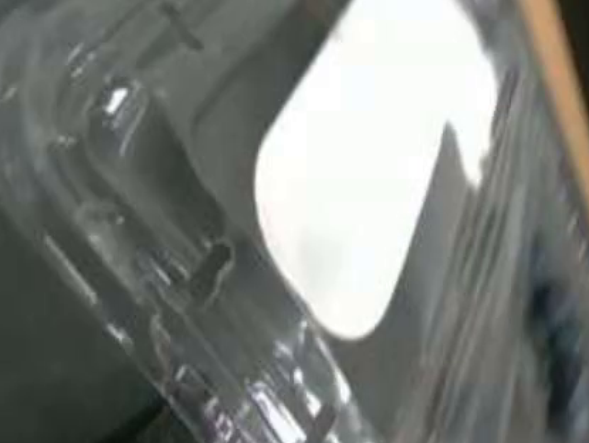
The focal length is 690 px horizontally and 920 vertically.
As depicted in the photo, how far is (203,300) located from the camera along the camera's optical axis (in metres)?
0.139

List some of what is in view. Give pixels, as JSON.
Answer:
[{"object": "lid", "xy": [331, 205]}]

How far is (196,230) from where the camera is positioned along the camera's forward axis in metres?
0.142

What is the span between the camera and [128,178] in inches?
5.18

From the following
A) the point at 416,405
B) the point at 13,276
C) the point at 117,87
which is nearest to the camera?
the point at 13,276

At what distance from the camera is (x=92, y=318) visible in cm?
12.0

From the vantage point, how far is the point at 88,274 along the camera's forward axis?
4.74 inches

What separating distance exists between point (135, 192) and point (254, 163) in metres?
0.036

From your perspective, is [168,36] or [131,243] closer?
[131,243]

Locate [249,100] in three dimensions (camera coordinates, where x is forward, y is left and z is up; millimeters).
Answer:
(166, 10, 20)

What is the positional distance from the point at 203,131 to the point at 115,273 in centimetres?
3.6

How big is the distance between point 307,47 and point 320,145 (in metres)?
0.021

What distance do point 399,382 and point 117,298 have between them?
0.304 ft

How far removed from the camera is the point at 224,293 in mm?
143

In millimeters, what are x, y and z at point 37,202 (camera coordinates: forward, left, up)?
(117, 39, 2)

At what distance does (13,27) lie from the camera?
0.123 metres

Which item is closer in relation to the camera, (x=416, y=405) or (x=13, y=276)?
(x=13, y=276)

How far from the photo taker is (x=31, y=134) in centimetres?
12.0
